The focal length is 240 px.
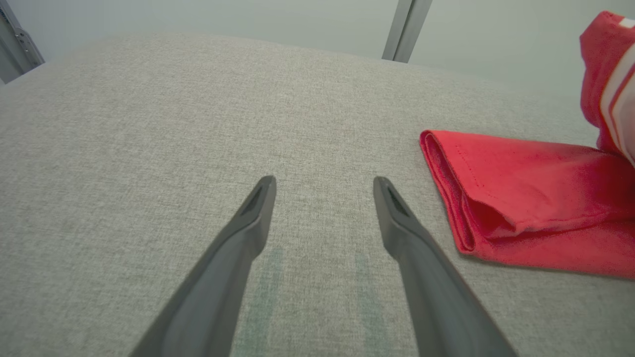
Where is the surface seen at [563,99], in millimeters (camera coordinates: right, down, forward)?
(361, -101, 339)

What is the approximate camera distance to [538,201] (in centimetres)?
15.3

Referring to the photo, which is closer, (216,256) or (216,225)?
(216,256)

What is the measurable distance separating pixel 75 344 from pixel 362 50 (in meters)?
0.705

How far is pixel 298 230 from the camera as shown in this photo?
0.145 meters

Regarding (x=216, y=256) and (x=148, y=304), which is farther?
(x=148, y=304)

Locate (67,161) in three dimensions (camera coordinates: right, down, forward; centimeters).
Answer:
(-17.2, -0.4, 15.5)

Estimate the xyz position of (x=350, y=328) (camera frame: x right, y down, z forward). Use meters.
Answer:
(0.016, 0.079, 0.117)

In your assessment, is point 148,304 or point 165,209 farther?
point 165,209

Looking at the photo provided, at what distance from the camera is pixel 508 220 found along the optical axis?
135 mm

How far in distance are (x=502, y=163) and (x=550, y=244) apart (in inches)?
2.54

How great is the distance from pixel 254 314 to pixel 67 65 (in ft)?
1.095

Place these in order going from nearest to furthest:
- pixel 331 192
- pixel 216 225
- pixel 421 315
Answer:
pixel 421 315 < pixel 216 225 < pixel 331 192

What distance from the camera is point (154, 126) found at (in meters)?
0.187

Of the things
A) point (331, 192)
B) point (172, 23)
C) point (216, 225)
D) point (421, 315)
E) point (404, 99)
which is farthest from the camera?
point (172, 23)

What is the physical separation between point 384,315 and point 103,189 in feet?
0.594

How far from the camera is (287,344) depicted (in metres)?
0.110

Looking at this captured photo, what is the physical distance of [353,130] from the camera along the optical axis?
0.702 feet

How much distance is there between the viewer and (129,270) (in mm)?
118

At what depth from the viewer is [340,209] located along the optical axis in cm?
15.8

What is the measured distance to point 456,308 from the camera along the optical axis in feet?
0.183

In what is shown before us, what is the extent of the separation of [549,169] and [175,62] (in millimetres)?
367

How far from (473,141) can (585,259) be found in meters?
0.105
